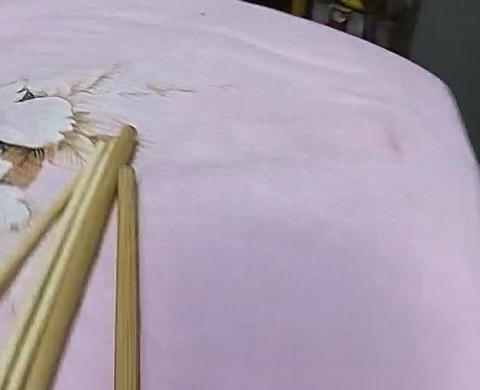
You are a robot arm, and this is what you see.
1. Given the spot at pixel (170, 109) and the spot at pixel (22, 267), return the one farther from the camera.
The spot at pixel (170, 109)
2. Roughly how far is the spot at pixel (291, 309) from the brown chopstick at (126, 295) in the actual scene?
Around 5.5 cm
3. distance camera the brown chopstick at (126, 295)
Around 14.2 cm
